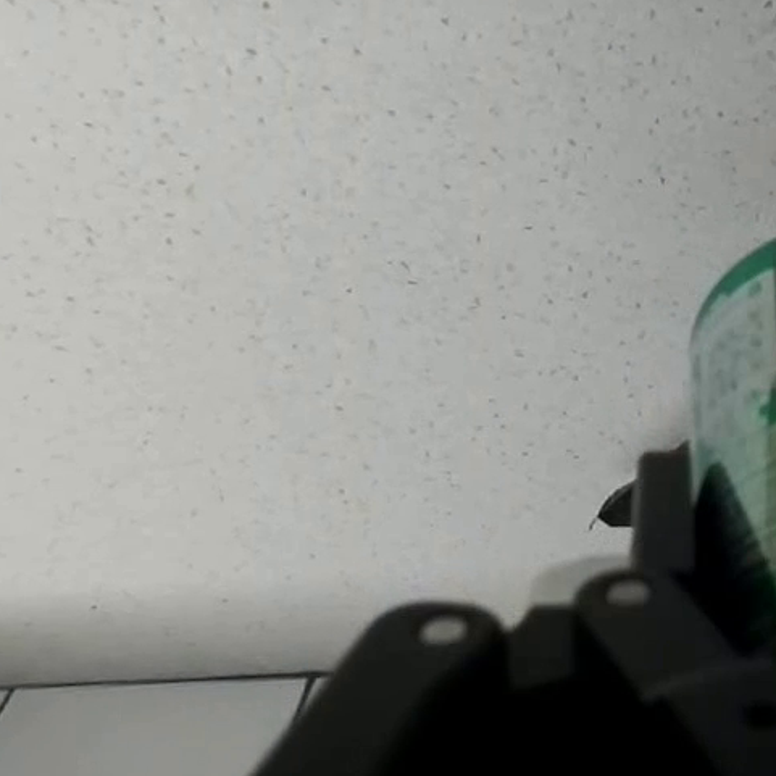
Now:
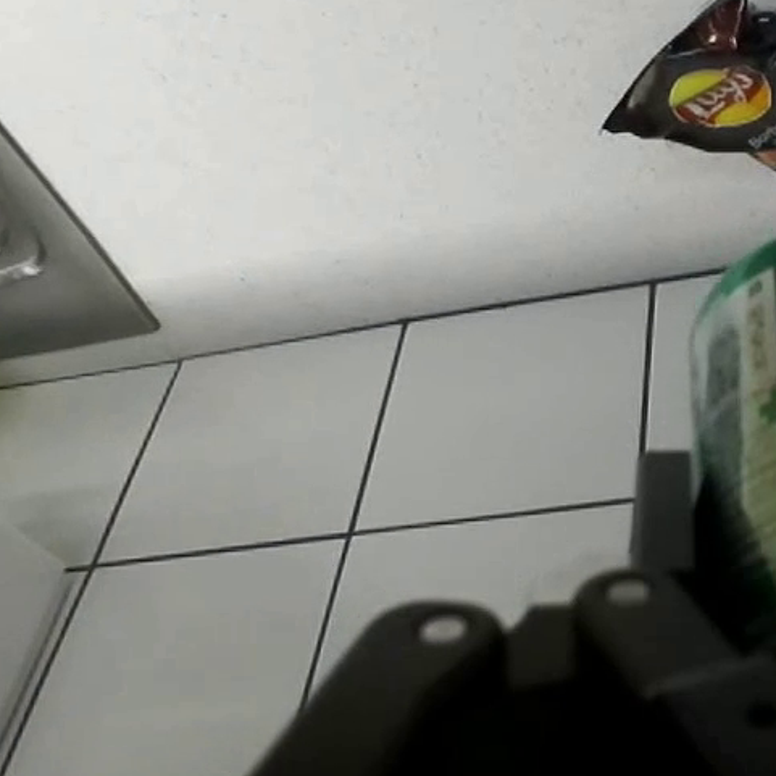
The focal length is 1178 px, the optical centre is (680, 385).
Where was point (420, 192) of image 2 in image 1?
[340, 532]
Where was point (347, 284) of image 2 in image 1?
[237, 625]
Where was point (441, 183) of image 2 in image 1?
[369, 524]
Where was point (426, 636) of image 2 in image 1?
on the gripper
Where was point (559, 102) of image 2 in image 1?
[538, 446]
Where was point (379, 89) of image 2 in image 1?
[289, 408]
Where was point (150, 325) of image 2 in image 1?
out of view
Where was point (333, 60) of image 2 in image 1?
[224, 367]
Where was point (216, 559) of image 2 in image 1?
out of view
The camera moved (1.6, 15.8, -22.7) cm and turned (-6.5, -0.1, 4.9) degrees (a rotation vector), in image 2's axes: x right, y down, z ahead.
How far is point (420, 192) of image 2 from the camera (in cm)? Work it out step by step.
Same point in image 1: (340, 532)
Lens distortion: small
Corrected for the turn = (340, 532) rotated by (6.5, 0.1, -4.9) degrees = (353, 426)
Disparity in y = 426 - 192 = 234 px
Pixels from centre = 426 - 385 = 41 px
Depth = (focal length * move down - pixels from centre * move ahead) / disparity = (1178 * 15.8 - 41 * (-22.7)) / 234 = (18612.4 - (-930.7)) / 234 = 19543.1 / 234 = 83.5 cm
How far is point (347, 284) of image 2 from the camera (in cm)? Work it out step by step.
Same point in image 1: (237, 625)
Lens distortion: small
Corrected for the turn = (237, 625) rotated by (6.5, 0.1, -4.9) degrees = (263, 524)
Disparity in y = 524 - 284 = 240 px
Pixels from centre = 524 - 385 = 139 px
Depth = (focal length * move down - pixels from centre * move ahead) / disparity = (1178 * 15.8 - 139 * (-22.7)) / 240 = (18612.4 - (-3155.3)) / 240 = 21767.7 / 240 = 90.7 cm
